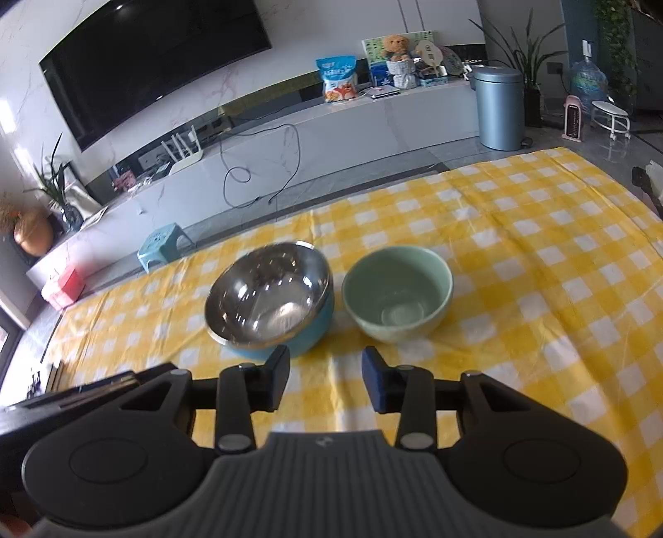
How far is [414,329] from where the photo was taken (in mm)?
228

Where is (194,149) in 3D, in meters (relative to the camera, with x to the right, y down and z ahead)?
(-0.693, -0.680, 1.431)

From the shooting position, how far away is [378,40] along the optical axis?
120.7 cm

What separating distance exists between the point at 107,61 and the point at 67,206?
0.921 metres

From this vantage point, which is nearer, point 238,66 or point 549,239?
point 549,239

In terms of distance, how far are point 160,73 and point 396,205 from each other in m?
1.453

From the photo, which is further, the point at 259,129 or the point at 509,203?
the point at 259,129

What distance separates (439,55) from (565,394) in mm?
1672

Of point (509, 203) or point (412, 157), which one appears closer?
point (509, 203)

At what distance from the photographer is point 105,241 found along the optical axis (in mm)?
1493

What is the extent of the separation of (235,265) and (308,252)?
80mm

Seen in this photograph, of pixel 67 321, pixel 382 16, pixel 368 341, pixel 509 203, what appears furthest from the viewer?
pixel 382 16

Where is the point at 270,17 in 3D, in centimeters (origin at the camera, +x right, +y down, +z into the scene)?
(-26.6, -126.1, 108.4)

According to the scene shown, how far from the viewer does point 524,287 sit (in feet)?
0.891

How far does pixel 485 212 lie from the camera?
14.33 inches

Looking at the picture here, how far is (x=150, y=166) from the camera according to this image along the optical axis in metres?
1.515

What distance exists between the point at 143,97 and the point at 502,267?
168.1 cm

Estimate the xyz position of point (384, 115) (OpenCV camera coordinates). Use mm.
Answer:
(273, -761, 1290)

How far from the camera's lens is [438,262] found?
26.6 cm

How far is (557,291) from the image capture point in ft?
0.833

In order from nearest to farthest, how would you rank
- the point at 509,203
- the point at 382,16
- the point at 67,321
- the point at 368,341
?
the point at 368,341 → the point at 509,203 → the point at 67,321 → the point at 382,16

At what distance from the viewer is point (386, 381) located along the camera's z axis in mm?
93

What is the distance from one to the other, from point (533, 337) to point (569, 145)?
157.8cm
